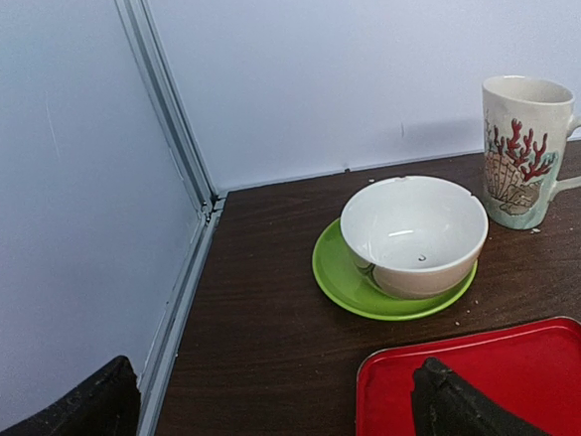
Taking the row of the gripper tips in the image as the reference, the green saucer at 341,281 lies above it.
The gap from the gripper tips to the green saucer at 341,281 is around 19.9 cm.
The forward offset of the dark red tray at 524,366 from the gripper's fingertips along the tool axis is 5.0 cm.
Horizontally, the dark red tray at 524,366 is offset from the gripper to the right.
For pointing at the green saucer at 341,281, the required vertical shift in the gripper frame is down.
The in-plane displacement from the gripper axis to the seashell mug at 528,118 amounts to 21.0 cm right and 6.6 cm up.
